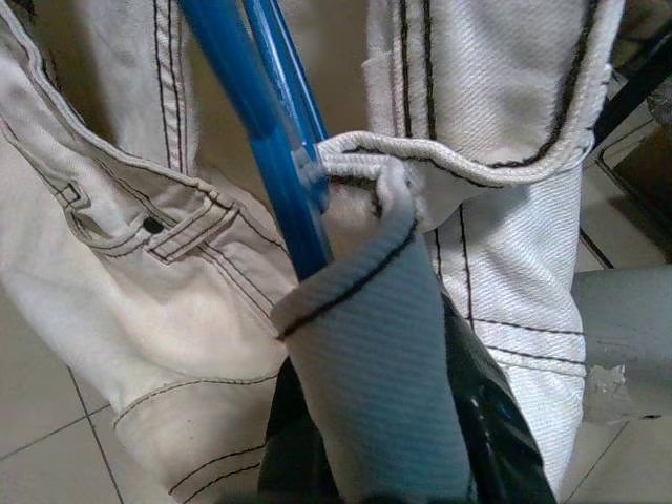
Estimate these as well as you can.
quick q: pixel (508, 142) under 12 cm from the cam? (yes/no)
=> yes
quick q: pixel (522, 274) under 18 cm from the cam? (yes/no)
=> yes
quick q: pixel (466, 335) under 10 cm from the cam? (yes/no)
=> yes
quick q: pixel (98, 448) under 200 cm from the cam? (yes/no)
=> yes
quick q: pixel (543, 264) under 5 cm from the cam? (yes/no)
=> no
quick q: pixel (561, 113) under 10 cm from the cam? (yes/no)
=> yes
